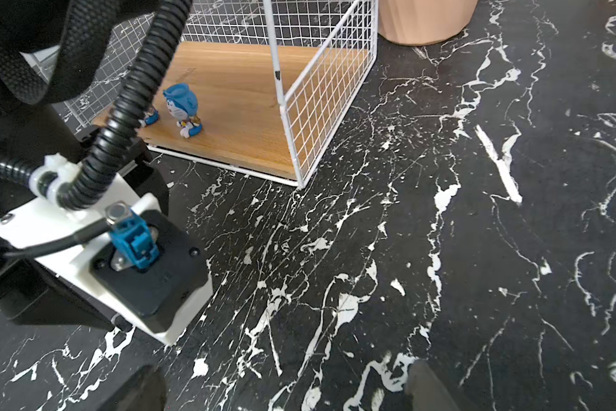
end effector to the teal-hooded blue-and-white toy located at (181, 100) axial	23.6 cm.
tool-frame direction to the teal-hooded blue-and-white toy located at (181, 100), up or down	Up.
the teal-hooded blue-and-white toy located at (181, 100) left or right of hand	Left.
